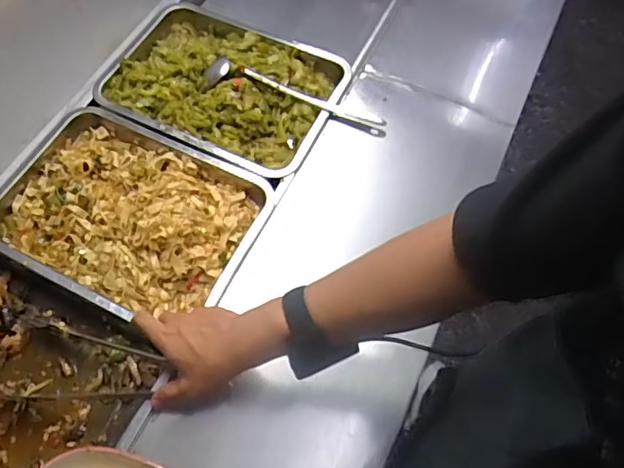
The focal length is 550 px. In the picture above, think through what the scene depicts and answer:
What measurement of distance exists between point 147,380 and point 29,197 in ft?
1.056

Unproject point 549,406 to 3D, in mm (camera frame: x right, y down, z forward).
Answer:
(131, 97, 331)

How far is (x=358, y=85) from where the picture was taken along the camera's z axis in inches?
34.74

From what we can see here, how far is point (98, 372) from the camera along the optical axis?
2.111 ft

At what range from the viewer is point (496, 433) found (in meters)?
0.374

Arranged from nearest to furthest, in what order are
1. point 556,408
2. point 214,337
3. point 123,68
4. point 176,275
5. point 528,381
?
point 556,408 < point 528,381 < point 214,337 < point 176,275 < point 123,68

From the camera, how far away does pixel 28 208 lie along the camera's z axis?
0.728m

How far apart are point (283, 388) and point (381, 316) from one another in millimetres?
311

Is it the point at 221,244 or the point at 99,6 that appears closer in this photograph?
the point at 221,244

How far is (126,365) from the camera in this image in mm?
647

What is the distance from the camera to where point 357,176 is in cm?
86.9

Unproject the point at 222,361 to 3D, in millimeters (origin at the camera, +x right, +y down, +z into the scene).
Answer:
(-85, 120, 510)

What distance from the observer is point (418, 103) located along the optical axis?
0.890 meters

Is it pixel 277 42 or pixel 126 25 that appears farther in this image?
pixel 126 25

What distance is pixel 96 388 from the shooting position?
632 millimetres

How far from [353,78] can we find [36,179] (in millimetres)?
512

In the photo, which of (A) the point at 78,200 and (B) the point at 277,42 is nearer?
(A) the point at 78,200

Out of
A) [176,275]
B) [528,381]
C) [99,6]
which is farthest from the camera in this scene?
[99,6]

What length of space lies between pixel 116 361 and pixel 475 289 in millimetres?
439

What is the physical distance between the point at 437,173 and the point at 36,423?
0.661m

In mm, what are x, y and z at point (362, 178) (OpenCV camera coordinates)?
(75, -87, 870)

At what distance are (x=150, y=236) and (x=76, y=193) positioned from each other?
139 mm

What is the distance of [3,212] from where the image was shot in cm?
72.8
